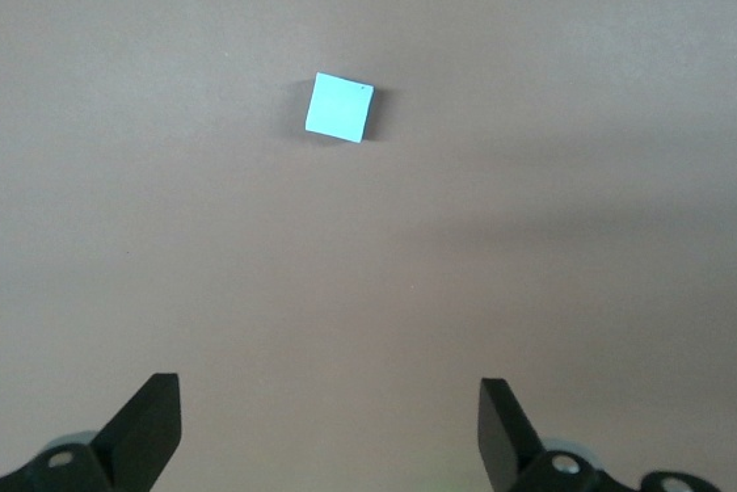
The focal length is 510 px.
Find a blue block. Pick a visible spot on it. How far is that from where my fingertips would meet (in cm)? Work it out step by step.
Where the fingertips would meet: at (330, 407), depth ≈ 16.4 cm
Blue block: at (338, 108), depth ≈ 52.0 cm
Ahead = object depth - fingertip depth = 52.0 - 16.4 = 35.6 cm
Right of the fingertips ≈ -1.3 cm
Down from the fingertips ≈ -17.2 cm
Straight-line distance = √(ahead² + right² + down²) = √(35.6² + (-1.3)² + (-17.2)²) = 39.6 cm
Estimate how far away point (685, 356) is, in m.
0.622
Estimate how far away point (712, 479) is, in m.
0.654
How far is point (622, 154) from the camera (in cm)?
57.6
